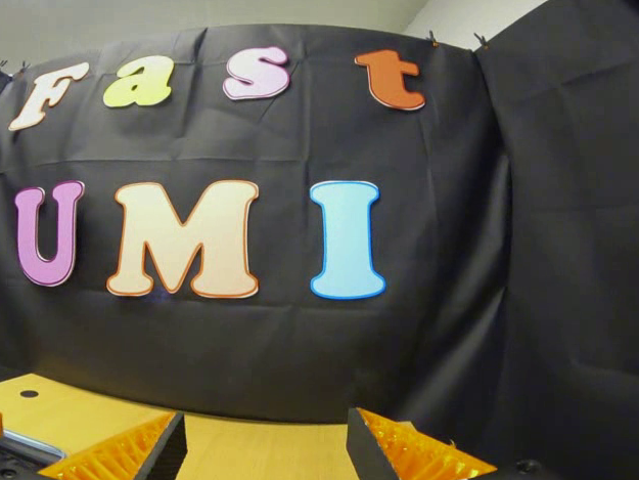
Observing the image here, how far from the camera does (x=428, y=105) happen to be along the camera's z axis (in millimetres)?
925

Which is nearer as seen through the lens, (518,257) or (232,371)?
(232,371)

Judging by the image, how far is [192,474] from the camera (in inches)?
16.85

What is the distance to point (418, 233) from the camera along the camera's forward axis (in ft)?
2.693

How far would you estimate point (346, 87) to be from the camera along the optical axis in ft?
2.983

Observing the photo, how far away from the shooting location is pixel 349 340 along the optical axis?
0.752 meters

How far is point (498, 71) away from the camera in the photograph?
90.0 cm

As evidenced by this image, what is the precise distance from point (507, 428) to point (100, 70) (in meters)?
1.871

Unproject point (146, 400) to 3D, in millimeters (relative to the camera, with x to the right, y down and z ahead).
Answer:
(-441, 474, 671)

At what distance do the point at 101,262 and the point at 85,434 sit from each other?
0.492 m

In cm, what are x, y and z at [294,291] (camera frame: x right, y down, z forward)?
(-5.7, 13.7, 76.5)

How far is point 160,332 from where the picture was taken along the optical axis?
0.700 m

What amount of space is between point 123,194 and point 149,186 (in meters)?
0.079

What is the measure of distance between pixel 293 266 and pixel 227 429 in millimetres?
479

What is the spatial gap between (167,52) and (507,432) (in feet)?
5.706

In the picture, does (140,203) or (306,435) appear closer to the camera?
(306,435)

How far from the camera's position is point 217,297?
0.738 metres

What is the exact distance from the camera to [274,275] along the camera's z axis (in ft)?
2.521

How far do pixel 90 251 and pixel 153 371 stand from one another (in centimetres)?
39.5

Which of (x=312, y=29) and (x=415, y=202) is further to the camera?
(x=312, y=29)

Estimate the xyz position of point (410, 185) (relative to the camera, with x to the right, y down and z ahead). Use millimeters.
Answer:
(248, -168, 855)
